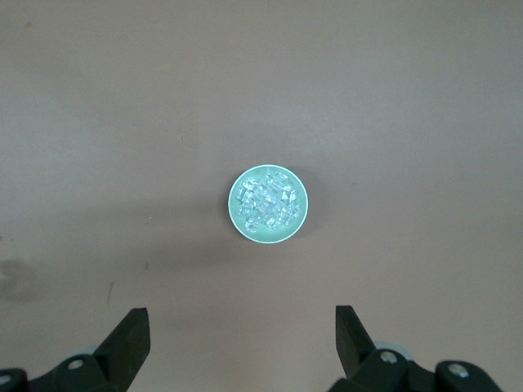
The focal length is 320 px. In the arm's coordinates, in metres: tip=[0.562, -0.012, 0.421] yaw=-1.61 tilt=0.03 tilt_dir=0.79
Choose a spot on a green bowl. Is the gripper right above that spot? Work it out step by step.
Green bowl: pixel (269, 203)
Going straight down, the gripper lands at: (259, 209)
Error right in the image ~ 0.017 m
Error up in the image ~ 0.010 m
Image right, in the arm's axes = (cos(yaw), sin(yaw)) = (cos(-1.61), sin(-1.61)) = (-0.039, -0.999)
Image up, in the arm's axes = (-sin(yaw), cos(yaw)) = (0.999, -0.039)
Move = error right * image right + error up * image up = 0.017 * (-0.039, -0.999) + 0.010 * (0.999, -0.039) = (0.009, -0.017) m
New position = tip + move = (0.562, -0.012) + (0.009, -0.017) = (0.571, -0.029) m
Length of the move = sqrt(0.009**2 + (-0.017)**2) = 0.019 m
Lined up (within 0.02 m)? 0.019 < 0.02, so yes
